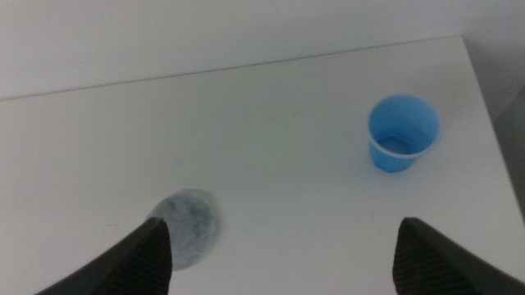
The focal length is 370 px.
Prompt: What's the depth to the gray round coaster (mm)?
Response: 435

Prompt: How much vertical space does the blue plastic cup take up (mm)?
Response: 79

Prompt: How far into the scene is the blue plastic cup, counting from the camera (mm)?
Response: 415

